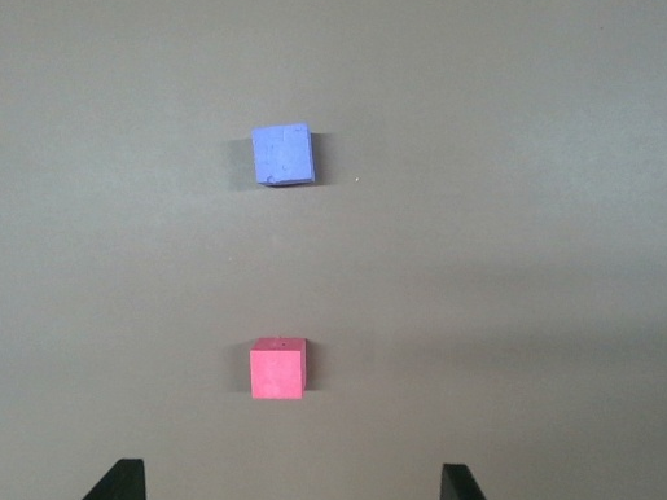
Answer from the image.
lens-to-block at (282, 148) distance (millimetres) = 544
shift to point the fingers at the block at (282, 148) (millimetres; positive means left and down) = [+36, -195]
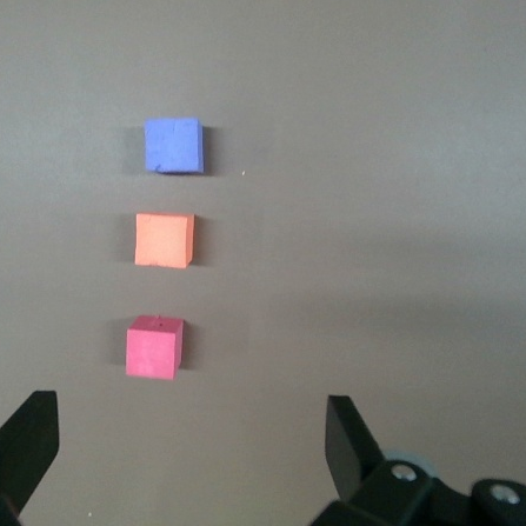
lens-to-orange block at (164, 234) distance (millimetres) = 530
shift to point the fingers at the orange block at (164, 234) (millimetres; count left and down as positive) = [+57, -46]
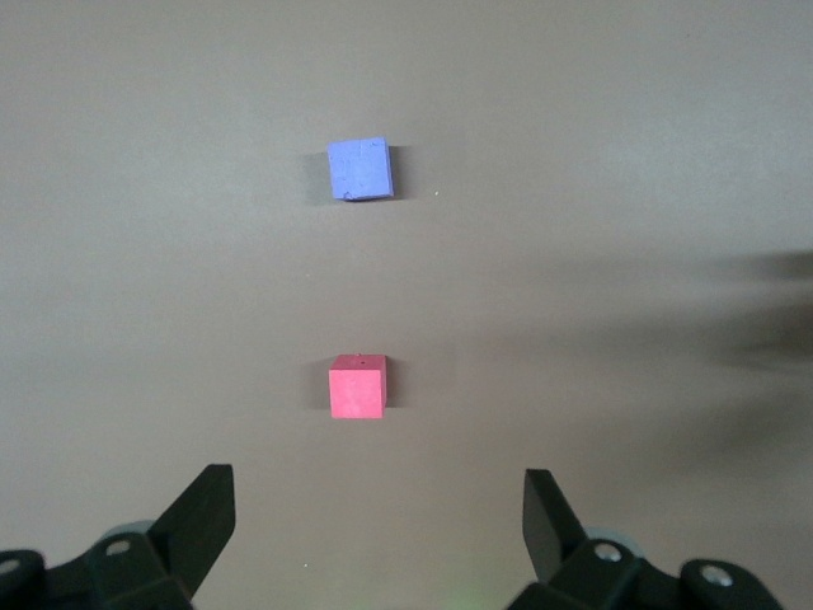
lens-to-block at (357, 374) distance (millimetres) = 563
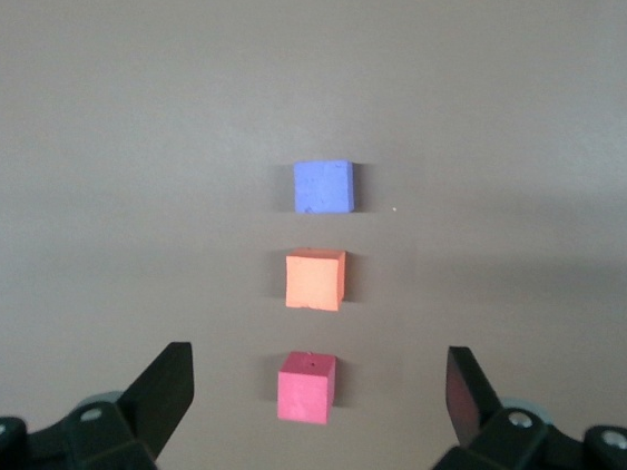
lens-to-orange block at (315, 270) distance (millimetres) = 493
